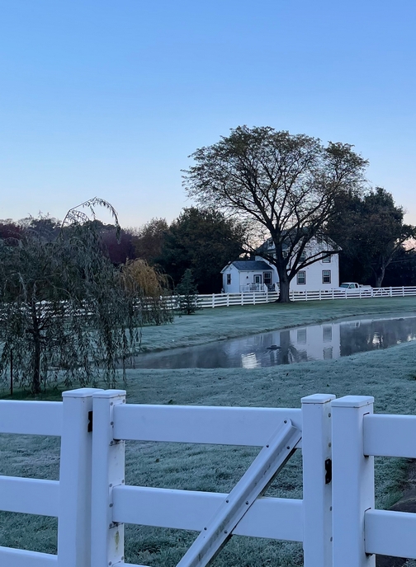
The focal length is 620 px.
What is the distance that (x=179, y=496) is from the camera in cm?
242

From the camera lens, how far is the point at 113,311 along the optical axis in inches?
451

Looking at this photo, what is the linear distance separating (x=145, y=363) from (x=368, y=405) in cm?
1633

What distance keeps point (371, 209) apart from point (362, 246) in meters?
3.73

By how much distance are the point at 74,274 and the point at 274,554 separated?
8.24m

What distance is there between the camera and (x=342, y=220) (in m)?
46.8

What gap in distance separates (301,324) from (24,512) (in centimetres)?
3071

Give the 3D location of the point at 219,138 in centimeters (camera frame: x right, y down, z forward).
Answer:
(91, -1097, 4681)

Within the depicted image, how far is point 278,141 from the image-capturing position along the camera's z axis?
45406 mm

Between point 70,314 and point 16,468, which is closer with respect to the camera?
point 16,468

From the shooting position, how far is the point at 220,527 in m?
2.29

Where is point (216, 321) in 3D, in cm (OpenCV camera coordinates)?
(45, 199, 3212)

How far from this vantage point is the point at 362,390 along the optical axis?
389 inches

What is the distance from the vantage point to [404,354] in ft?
49.6

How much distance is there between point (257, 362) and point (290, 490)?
12.4m

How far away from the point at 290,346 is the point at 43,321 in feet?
38.9

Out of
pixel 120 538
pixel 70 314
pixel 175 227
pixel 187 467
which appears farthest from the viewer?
pixel 175 227

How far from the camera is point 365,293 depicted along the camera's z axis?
2275 inches

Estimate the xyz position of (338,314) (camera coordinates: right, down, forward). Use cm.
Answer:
(816, 194, 3881)

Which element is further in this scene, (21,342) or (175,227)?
(175,227)

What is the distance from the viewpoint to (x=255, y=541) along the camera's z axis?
158 inches

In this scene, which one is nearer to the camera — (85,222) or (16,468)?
(16,468)

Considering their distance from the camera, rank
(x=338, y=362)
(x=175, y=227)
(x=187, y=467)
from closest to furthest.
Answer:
(x=187, y=467) → (x=338, y=362) → (x=175, y=227)
